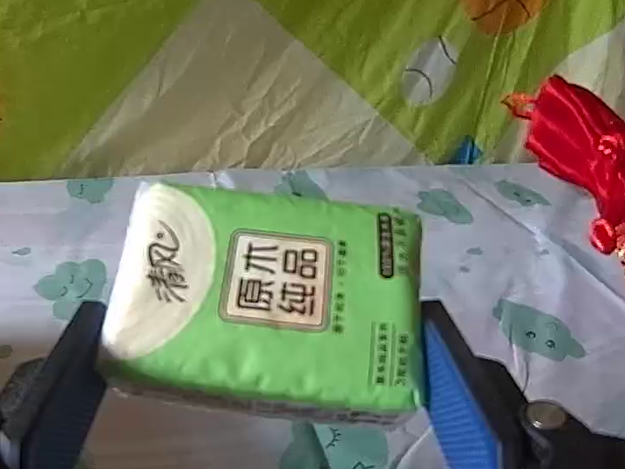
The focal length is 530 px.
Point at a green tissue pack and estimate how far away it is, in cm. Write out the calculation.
Position in the image: (248, 302)
Endpoints: (113, 288), (418, 319)
Size in pixels = √((418 - 113)² + (319 - 288)²) = 307 px
True size ≈ 6.4 cm
Depth = focal length × true size / size in pixels = 530 × 6.4 / 307 = 11.0 cm
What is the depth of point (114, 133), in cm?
44.1
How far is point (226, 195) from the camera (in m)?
0.12
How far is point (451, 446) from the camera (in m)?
0.08
